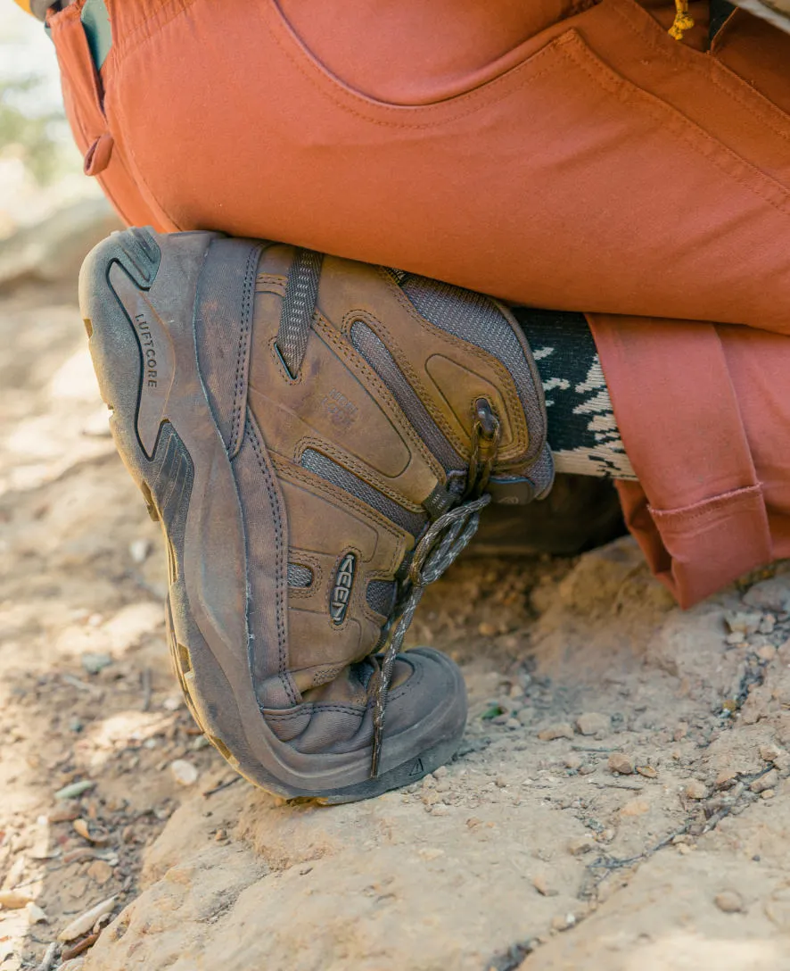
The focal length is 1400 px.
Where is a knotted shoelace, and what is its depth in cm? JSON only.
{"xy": [438, 559], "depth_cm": 63.7}
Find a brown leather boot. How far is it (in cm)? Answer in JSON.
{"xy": [308, 485], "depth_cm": 60.7}
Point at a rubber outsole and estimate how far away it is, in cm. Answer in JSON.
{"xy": [173, 505], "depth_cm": 59.3}
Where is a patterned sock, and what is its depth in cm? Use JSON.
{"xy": [574, 394], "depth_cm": 62.4}
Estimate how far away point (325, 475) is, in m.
0.610
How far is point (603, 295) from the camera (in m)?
0.597
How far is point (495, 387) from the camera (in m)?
0.615
